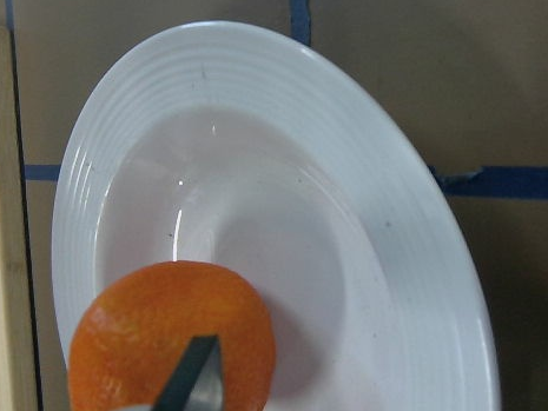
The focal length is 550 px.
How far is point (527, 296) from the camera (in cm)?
16.8
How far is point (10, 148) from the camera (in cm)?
35.4
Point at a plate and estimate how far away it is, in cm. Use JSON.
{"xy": [225, 147], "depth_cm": 21.3}
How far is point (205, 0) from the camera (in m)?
0.24
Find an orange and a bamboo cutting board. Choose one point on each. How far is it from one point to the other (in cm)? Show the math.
Orange: pixel (133, 335), depth ≈ 18.2 cm
Bamboo cutting board: pixel (0, 362), depth ≈ 37.1 cm
Gap in the image plane ≈ 18.5 cm
Depth gap = 37.1 - 18.2 = 18.9 cm
Total distance = sqrt(gap in the image plane^2 + depth gap^2) = sqrt(18.5^2 + 18.9^2) = 26.4 cm
